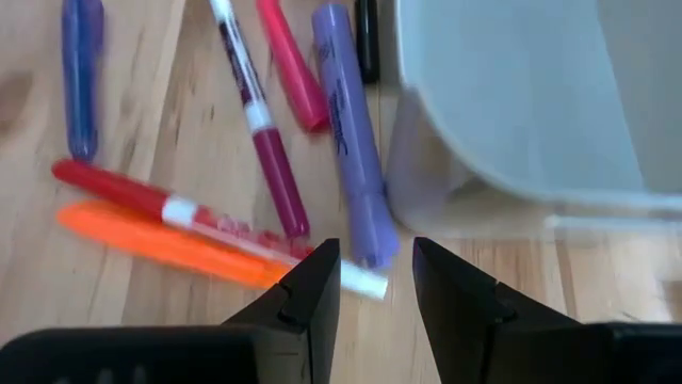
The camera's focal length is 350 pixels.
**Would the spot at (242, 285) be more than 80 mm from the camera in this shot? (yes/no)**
yes

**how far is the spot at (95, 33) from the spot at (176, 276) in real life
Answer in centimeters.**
11.9 cm

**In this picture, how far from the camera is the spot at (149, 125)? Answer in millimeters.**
150 mm

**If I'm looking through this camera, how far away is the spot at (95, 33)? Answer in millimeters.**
156 mm

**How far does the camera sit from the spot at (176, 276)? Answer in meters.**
0.132 m

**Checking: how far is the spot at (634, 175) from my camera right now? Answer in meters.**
0.153 m

